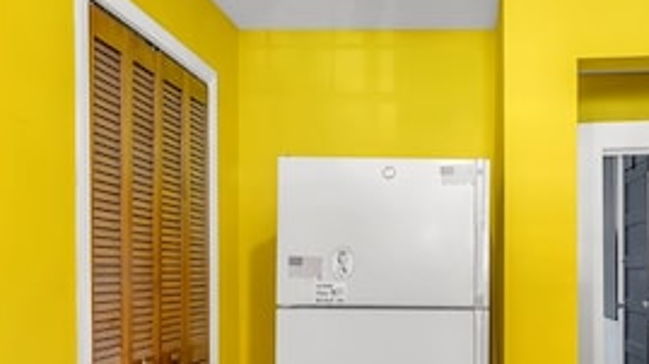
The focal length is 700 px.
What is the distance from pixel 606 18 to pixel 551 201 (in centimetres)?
73

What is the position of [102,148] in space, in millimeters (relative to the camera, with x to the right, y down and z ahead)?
(-668, -90, 2431)

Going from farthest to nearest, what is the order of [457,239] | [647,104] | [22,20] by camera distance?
[647,104]
[457,239]
[22,20]

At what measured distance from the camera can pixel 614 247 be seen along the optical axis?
18.9 feet

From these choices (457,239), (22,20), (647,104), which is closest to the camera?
(22,20)

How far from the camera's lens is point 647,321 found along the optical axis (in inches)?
173

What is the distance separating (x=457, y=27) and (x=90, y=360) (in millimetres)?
2292

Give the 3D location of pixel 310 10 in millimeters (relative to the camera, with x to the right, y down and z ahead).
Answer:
(-37, -776, 3462)

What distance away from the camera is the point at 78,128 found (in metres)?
2.25

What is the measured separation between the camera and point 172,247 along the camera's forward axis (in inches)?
116

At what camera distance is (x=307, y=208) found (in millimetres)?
2636

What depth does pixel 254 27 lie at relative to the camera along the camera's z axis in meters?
3.76

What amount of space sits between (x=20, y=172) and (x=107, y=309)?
1.94 feet

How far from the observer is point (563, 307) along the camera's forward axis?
98.6 inches

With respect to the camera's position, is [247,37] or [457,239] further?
[247,37]

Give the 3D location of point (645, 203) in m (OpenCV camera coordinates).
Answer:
(2.26, 0.14, 4.66)

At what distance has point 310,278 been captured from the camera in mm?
2598

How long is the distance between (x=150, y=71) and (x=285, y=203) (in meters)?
0.69

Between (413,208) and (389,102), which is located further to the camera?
(389,102)

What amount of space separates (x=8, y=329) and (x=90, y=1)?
1049mm

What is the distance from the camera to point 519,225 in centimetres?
257

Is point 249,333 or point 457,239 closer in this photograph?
point 457,239

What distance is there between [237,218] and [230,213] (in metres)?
0.08
